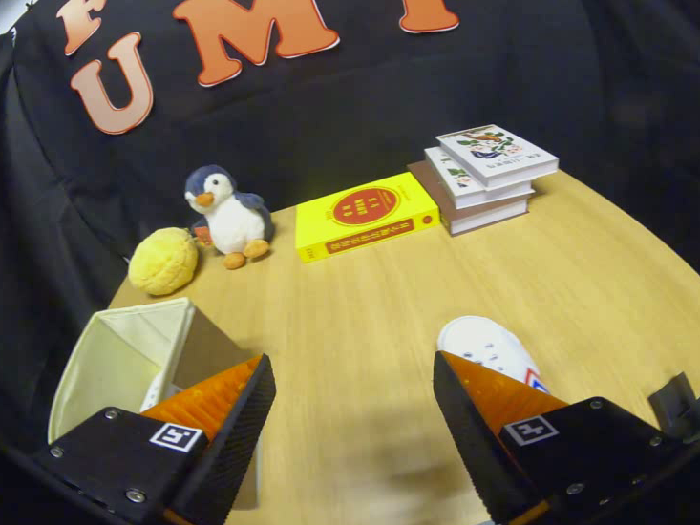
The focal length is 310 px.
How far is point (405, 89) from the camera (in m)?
0.695
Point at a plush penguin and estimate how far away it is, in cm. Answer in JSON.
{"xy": [235, 212], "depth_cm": 57.8}
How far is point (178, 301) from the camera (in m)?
0.288
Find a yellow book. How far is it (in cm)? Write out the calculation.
Position in the image: (383, 209)
Opposite edges: (296, 234), (430, 197)
Apparent size = √((430 − 296)² + (234 − 197)²) = 139 px
Actual size ≈ 26.2 cm
Depth = focal length × actual size / apparent size = 310 × 26.2 / 139 = 58.4 cm
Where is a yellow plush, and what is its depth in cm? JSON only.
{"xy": [159, 271], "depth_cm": 53.7}
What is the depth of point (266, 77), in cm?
66.1
